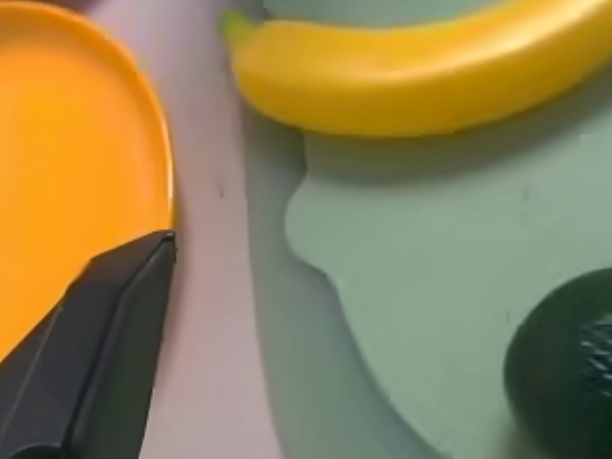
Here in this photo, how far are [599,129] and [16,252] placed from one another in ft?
0.656

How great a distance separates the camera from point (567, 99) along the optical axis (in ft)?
0.812

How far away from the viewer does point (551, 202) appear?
0.774 ft

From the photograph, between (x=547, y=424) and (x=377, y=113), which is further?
(x=377, y=113)

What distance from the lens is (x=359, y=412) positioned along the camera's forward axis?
0.224 metres

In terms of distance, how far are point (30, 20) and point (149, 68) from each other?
0.159 feet

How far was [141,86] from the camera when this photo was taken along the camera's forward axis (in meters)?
0.270

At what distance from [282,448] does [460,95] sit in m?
0.115

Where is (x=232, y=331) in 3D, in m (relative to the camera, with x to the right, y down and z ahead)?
(-0.023, 0.032, 0.247)

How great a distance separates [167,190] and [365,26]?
0.308 feet

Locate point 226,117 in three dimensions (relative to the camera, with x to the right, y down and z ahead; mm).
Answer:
(-28, -40, 282)

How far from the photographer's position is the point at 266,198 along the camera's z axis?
262 mm

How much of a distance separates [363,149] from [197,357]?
85 mm

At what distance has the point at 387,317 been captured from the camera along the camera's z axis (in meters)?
0.232

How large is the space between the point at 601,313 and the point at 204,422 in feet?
0.418

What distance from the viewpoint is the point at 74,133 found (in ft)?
0.942

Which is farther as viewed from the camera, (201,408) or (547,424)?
(201,408)

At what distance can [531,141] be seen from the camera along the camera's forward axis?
24.5 centimetres

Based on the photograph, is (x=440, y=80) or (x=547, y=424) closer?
(x=547, y=424)

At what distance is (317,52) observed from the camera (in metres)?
0.238

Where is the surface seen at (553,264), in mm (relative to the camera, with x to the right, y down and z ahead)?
(73, 10, 228)

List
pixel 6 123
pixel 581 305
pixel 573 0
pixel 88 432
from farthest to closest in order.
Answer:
pixel 6 123
pixel 573 0
pixel 581 305
pixel 88 432

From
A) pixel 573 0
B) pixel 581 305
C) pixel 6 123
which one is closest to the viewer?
pixel 581 305
